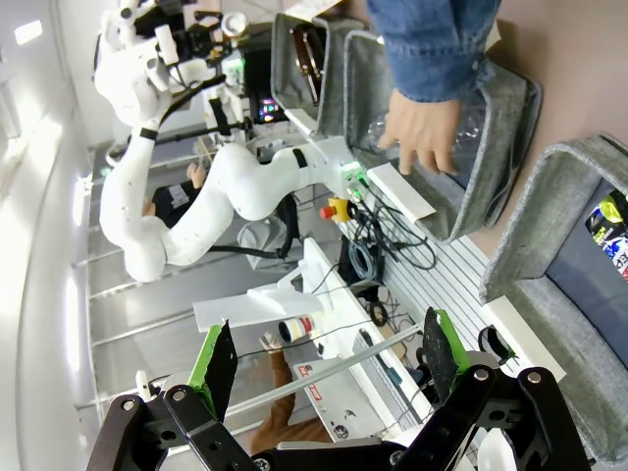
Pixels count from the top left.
- viewer distance to the point at (452,30) (mm): 226
- true distance the point at (372,43) to the point at (42,322) (mm): 2932
- the point at (372,43) observed depth (mm): 483
